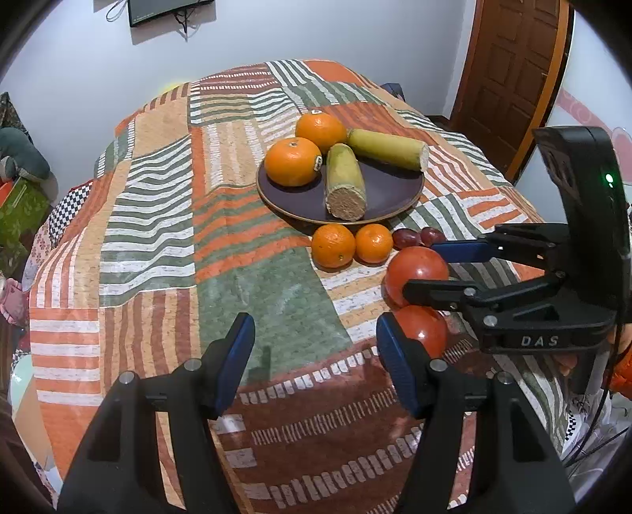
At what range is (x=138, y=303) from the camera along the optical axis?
0.180 meters

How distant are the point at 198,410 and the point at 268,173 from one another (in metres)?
0.241

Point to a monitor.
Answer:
[162, 10]

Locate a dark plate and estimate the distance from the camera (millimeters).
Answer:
(390, 194), 251 millimeters

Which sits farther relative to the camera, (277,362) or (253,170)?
(253,170)

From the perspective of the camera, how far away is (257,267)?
208mm

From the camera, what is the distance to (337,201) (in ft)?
0.668

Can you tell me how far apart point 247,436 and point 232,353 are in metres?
0.078

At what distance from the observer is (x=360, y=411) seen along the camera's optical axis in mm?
130

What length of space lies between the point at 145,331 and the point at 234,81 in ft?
1.747

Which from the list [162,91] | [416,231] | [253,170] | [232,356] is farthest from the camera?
[162,91]

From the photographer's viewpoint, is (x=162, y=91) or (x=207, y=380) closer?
(x=207, y=380)

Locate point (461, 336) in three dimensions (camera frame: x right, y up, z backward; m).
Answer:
(0.115, -0.065, -0.161)

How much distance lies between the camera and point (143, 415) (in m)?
0.050

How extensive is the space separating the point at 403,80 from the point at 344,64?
532 mm

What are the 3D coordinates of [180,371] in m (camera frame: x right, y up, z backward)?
(-0.048, -0.041, -0.069)

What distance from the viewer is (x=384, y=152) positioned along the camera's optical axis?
259 millimetres

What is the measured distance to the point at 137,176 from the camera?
0.287 meters

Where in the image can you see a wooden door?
(509, 75)

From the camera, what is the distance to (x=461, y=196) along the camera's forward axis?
254 mm
